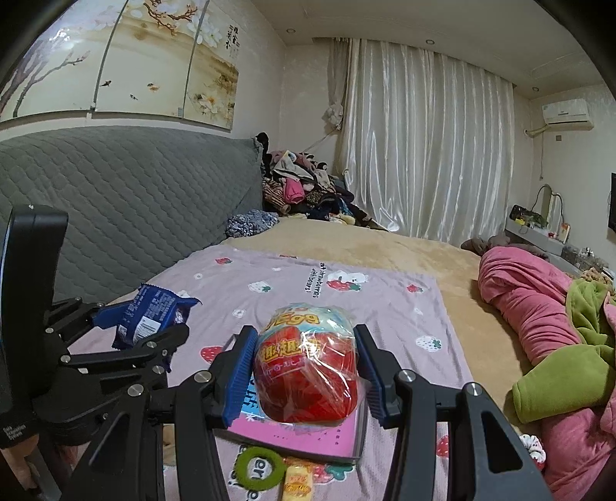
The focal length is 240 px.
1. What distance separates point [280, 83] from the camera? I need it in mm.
2134 millimetres.
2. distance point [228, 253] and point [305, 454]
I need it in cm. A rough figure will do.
84 centimetres.
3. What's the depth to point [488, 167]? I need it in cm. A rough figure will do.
198 centimetres.
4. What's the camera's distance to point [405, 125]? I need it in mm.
2021 millimetres.
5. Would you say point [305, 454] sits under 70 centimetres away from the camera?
Yep.
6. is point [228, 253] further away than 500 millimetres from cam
Yep.
